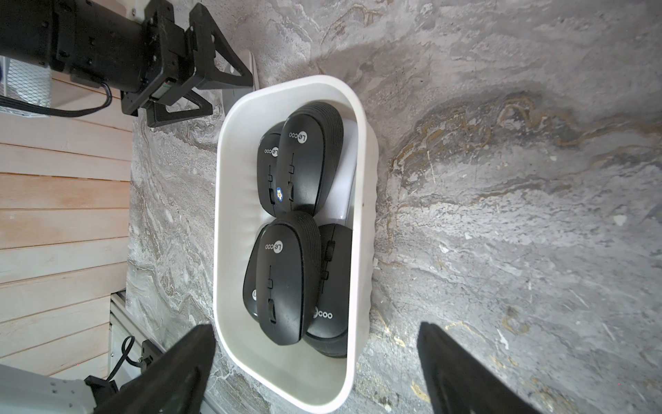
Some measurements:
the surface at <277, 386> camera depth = 198 millimetres
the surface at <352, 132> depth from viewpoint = 203 millimetres
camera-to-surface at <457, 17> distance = 181 millimetres
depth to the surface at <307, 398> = 186 millimetres
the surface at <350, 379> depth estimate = 161 millimetres
